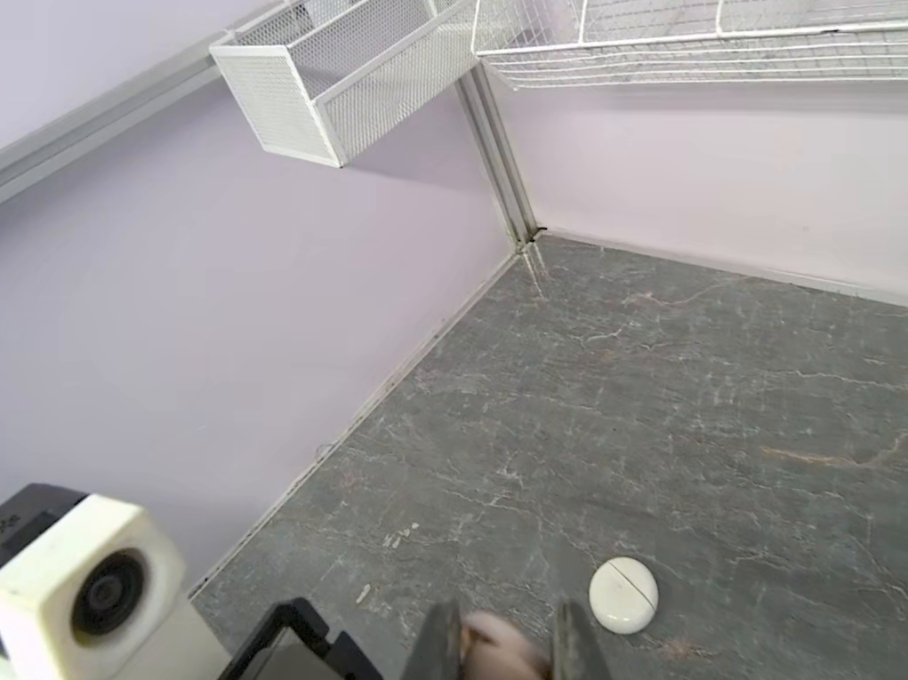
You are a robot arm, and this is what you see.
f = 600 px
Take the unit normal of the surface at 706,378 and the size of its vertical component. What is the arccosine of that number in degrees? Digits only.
0
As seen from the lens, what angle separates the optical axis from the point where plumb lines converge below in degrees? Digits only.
54
